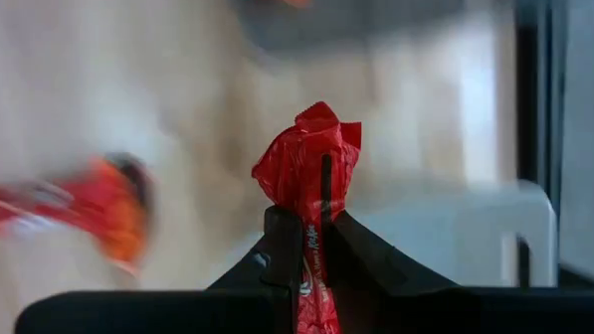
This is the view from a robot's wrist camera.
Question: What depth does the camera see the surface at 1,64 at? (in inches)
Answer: The camera is 7 in from the surface at 1,64.

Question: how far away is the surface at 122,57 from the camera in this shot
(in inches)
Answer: Roughly 8 in.

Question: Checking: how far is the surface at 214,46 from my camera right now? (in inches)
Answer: Its depth is about 8 in.

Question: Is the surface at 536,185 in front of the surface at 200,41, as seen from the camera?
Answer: No

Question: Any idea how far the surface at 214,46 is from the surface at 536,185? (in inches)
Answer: Somewhere around 11 in.

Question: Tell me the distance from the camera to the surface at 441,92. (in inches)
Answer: About 10 in.

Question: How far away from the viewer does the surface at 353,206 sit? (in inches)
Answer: Depth: 10 in.

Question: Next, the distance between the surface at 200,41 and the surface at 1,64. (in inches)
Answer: Close to 5 in.

